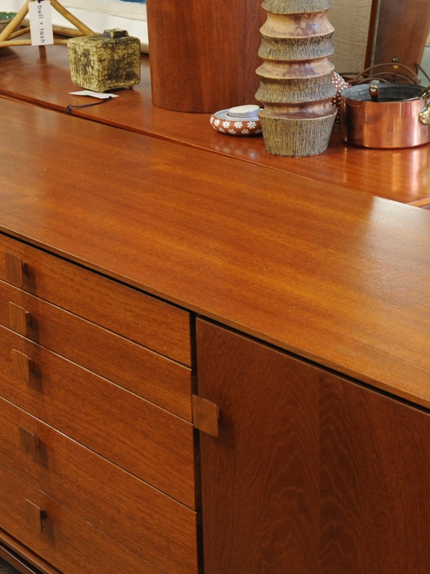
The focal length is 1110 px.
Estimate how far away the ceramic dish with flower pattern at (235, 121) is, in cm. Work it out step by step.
Edges: (209, 121), (260, 120)
Real size: about 9.8 cm
Size in the image = sqrt((260 - 209)^2 + (121 - 120)^2) = 51 px
Depth = focal length * real size / size in the image = 1110 * 9.8 / 51 = 213.3 cm
